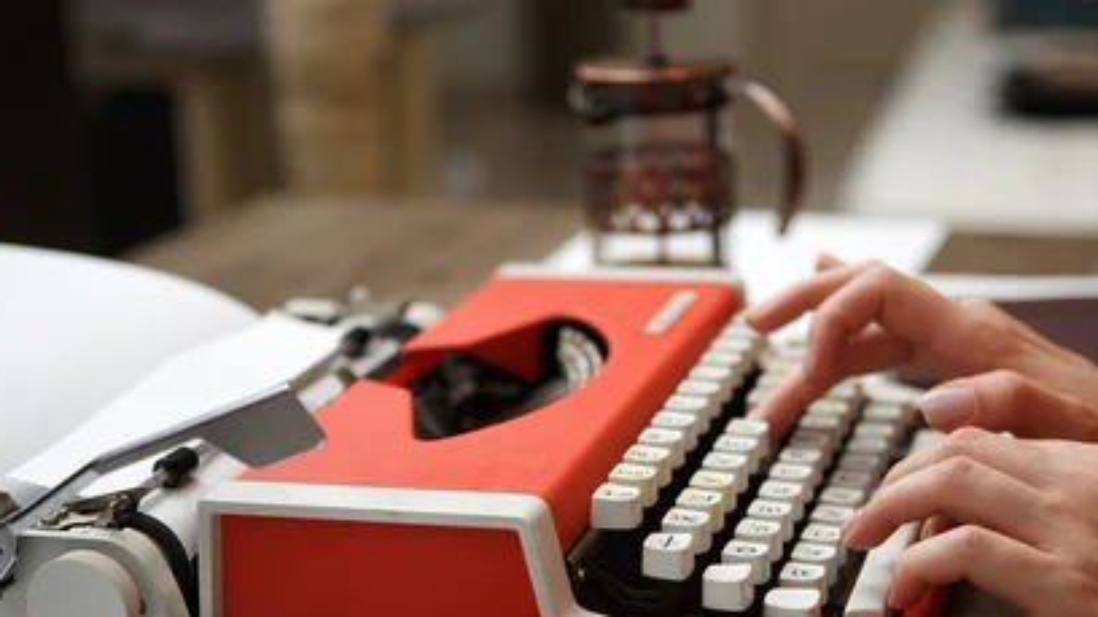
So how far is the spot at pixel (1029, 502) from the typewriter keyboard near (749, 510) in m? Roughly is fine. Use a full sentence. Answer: A straight line from the spot at pixel (1029, 502) to the typewriter keyboard near (749, 510) would be 0.10 metres long.
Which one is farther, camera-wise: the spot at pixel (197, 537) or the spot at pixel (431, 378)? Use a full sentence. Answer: Measured from the camera, the farther of the spot at pixel (197, 537) and the spot at pixel (431, 378) is the spot at pixel (431, 378).
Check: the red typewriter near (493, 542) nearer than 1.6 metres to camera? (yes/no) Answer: yes
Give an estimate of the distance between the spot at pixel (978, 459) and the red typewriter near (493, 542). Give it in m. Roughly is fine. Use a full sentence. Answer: The real-world distance between the spot at pixel (978, 459) and the red typewriter near (493, 542) is approximately 0.14 metres.
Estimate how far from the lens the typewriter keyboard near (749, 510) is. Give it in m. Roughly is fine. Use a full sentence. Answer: From the lens, the typewriter keyboard near (749, 510) is about 0.88 metres away.
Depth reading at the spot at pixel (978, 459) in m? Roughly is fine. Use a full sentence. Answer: The depth of the spot at pixel (978, 459) is 0.84 metres.
